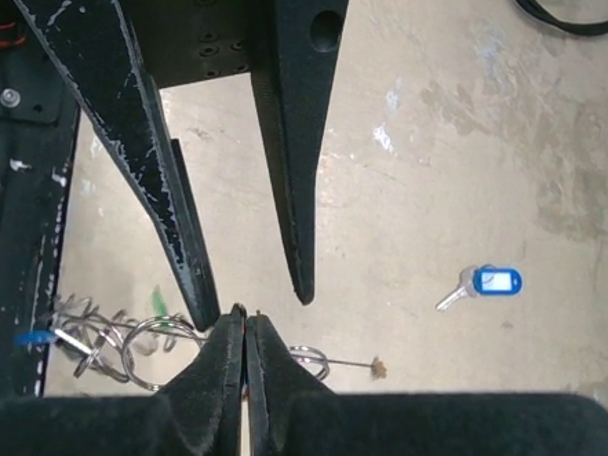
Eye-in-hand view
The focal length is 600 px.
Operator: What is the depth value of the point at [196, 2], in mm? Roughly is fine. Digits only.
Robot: 149
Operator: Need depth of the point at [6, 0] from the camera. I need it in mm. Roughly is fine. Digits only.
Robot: 394
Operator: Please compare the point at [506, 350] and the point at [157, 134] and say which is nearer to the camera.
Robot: point at [157, 134]
